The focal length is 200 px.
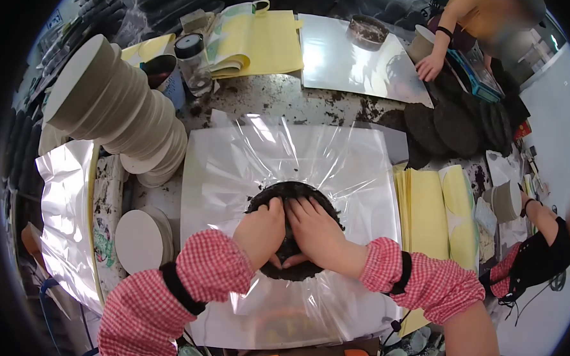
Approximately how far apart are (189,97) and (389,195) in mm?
621

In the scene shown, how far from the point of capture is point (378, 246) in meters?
0.27

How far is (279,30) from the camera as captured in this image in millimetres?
606

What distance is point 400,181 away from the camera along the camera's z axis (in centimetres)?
43.9

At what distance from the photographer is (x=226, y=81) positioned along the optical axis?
1.738 ft

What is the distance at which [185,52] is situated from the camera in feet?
1.19

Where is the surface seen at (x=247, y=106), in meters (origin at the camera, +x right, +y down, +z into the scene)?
(-0.104, -0.193, 0.509)

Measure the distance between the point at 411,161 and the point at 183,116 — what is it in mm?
659

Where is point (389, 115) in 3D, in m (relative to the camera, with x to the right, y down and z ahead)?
(0.316, -0.194, 0.522)

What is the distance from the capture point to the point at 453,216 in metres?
0.42

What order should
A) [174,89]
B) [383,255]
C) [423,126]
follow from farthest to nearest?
[423,126]
[174,89]
[383,255]

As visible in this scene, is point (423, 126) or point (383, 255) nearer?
point (383, 255)

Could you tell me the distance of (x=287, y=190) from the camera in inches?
14.23

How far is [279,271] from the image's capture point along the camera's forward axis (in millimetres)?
312

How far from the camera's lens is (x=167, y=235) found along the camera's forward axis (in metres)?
0.38

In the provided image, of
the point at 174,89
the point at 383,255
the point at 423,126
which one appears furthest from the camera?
the point at 423,126

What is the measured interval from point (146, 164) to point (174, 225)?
0.16 meters

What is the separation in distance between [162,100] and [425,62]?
0.83 metres

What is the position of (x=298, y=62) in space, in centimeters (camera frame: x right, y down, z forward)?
(3.6, -36.9, 55.1)

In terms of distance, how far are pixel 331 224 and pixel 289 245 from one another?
96mm

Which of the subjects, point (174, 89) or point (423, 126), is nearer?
point (174, 89)

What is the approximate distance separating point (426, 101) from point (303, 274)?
0.69 metres
